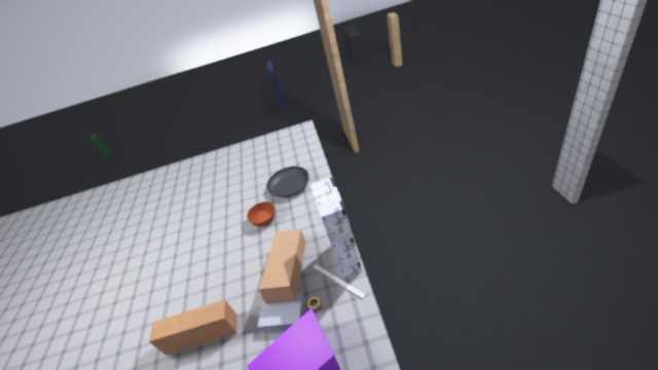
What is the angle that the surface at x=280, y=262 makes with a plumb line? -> About 81°
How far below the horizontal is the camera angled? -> About 40°
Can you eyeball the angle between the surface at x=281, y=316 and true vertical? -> About 90°
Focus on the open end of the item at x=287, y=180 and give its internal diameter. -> About 12.5 cm
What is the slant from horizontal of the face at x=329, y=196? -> About 0°
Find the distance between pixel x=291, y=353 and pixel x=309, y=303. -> About 11.1 cm
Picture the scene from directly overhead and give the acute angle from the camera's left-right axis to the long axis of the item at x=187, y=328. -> About 12°
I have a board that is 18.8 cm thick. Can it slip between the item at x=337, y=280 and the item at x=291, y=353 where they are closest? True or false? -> False
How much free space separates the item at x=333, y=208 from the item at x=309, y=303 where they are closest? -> About 6.8 cm
